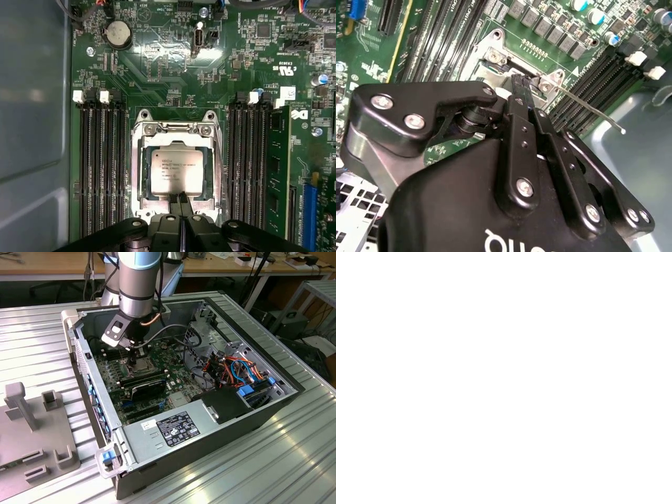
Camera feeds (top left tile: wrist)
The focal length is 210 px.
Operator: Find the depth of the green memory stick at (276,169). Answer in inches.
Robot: 6.3 inches.
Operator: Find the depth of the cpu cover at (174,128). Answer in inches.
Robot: 6.7 inches.
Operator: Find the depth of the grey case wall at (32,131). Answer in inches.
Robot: 5.1 inches.
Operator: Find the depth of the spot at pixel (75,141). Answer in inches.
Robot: 6.8 inches.
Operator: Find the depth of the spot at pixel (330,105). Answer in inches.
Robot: 7.0 inches.
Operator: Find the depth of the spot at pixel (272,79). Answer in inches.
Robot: 7.0 inches.
